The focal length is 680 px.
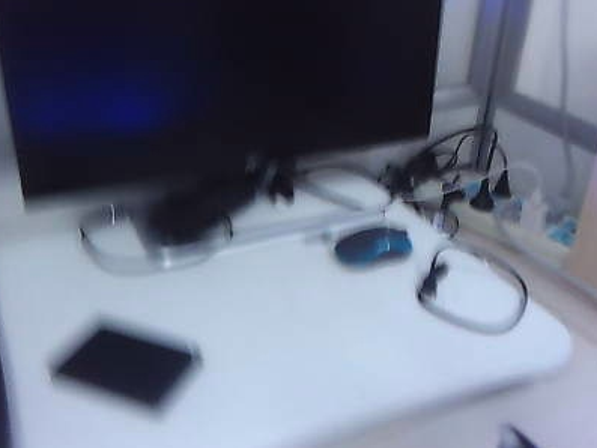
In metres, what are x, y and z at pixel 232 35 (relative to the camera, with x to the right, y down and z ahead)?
(-0.075, -0.215, 0.765)

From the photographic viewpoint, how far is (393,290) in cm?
79.1

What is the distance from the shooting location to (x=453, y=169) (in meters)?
1.09

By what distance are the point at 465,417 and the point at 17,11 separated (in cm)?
60.0

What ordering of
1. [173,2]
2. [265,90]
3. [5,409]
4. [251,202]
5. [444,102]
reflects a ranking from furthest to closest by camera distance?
[444,102], [251,202], [265,90], [173,2], [5,409]

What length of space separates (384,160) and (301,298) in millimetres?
392

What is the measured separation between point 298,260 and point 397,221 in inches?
6.73

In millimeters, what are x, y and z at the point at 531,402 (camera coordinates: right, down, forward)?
(245, 187, 731)

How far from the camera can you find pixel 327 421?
0.62 meters

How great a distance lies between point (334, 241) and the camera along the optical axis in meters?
0.88

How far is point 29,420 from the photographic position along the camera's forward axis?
23.69 inches

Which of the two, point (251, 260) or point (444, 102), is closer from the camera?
point (251, 260)

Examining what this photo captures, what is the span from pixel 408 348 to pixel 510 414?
125 mm

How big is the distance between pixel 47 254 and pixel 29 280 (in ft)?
0.17

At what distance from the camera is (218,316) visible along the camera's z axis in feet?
2.42

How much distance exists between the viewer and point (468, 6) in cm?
106.1

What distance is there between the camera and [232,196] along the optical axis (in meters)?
0.92

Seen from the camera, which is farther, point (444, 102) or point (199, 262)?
point (444, 102)

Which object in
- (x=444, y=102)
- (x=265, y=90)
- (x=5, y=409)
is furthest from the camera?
(x=444, y=102)

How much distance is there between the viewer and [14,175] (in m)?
0.83

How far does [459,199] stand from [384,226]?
9.45 inches

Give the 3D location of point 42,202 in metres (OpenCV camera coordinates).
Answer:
(-0.284, -0.025, 0.765)
